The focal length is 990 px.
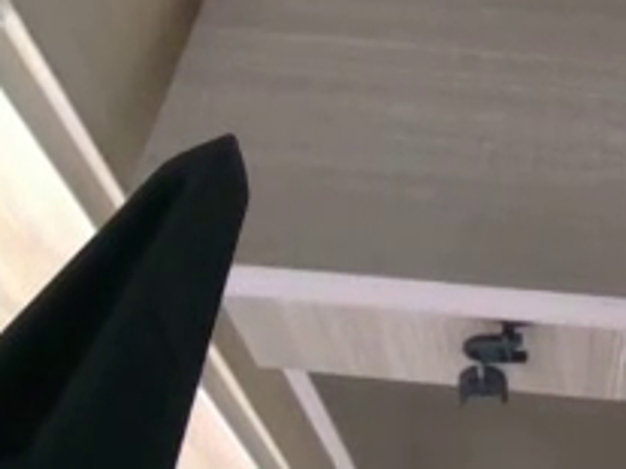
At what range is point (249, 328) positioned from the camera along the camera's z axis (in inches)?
21.35

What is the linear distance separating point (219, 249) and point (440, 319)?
0.357 m

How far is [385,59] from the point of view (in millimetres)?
495

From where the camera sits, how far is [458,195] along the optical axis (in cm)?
44.5

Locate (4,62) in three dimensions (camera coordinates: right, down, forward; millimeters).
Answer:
(-122, -70, 442)

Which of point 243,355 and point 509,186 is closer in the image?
point 509,186

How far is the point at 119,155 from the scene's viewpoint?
52.1 centimetres

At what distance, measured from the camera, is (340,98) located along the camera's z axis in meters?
0.486

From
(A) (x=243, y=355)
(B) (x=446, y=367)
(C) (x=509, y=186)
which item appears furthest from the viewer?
(A) (x=243, y=355)

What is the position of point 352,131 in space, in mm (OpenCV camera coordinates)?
(19, -47, 473)

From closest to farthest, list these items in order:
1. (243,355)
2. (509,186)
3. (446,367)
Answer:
(509,186) → (446,367) → (243,355)

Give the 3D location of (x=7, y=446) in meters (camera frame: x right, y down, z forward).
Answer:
(-0.025, 0.018, 0.092)

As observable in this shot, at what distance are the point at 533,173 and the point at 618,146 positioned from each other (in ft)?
0.138

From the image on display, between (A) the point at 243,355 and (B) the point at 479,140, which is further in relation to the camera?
(A) the point at 243,355

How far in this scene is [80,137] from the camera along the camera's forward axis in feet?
1.624

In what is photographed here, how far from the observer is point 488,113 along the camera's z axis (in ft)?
1.529

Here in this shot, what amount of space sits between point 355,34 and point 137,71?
0.355 ft

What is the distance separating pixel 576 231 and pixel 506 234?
30 mm

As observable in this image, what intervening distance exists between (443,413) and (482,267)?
0.620 meters

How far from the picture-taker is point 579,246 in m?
0.419

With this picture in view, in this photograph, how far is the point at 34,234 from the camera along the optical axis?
1.819 feet

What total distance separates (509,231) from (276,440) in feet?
1.467

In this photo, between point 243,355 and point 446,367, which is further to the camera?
point 243,355
